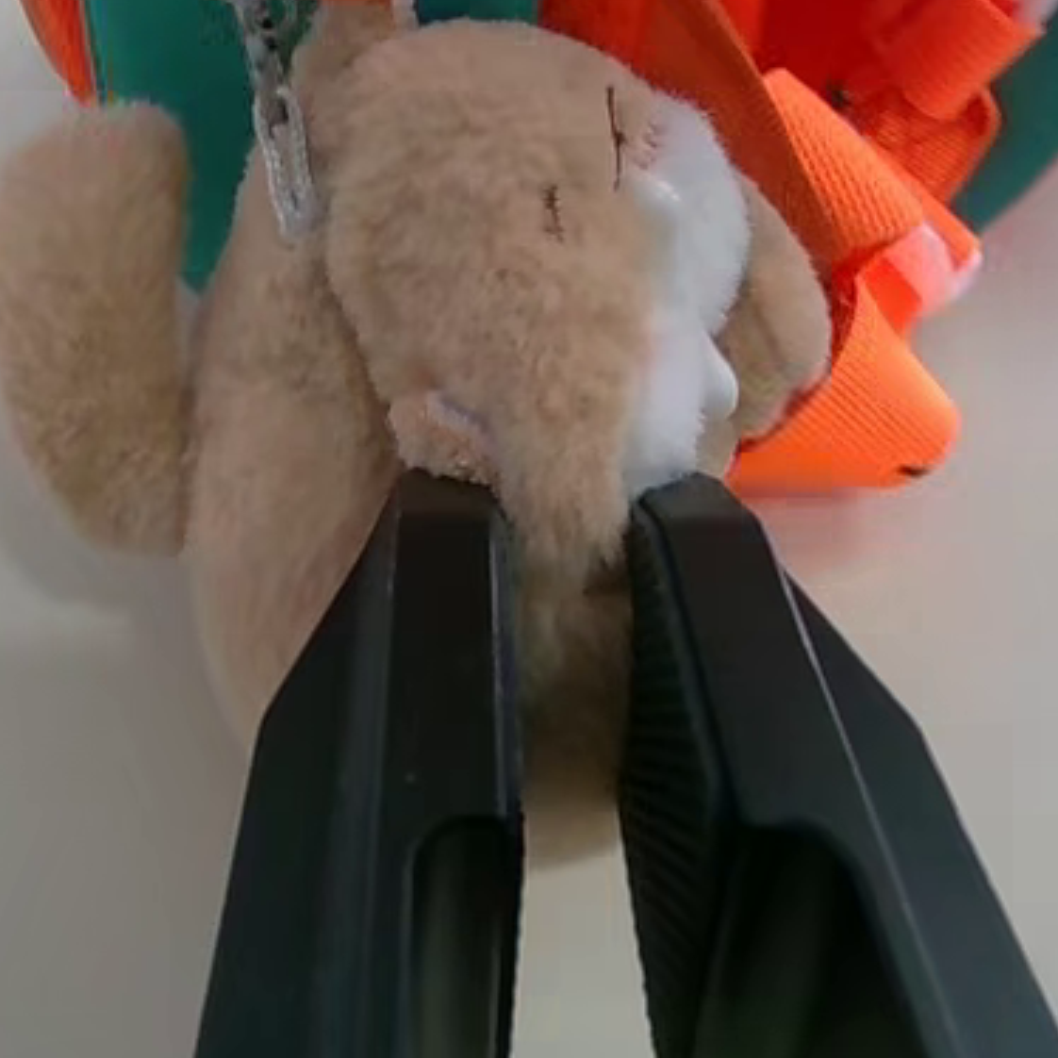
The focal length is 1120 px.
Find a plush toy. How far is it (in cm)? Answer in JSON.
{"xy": [541, 301], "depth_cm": 8.5}
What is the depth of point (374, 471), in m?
0.098
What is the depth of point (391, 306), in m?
0.091
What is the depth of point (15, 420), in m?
0.114
